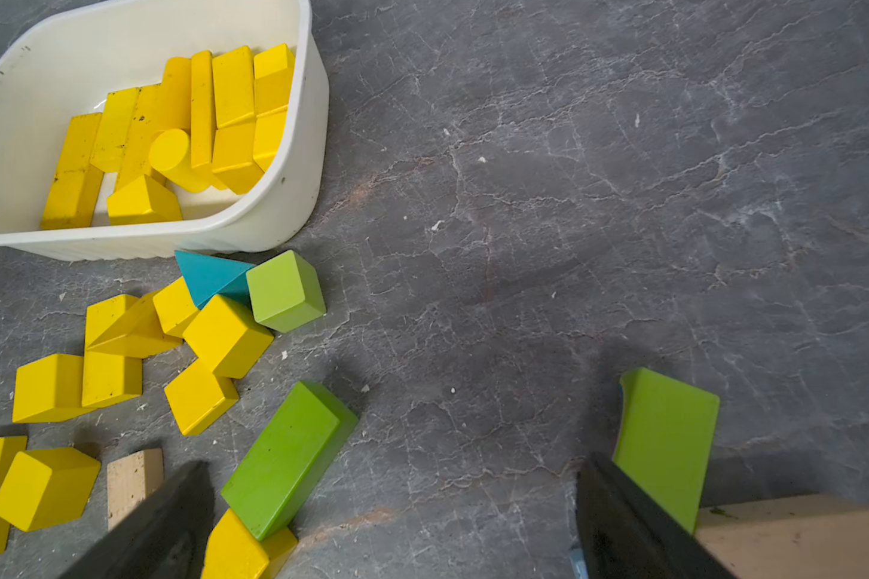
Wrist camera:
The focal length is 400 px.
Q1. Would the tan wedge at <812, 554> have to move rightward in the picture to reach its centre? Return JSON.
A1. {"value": "no"}

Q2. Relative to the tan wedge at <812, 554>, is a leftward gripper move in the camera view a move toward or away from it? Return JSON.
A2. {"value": "away from"}

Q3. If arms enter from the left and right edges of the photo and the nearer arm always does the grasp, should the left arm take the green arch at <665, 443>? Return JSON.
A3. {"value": "no"}

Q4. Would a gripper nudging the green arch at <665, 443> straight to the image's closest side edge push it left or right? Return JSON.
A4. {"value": "right"}

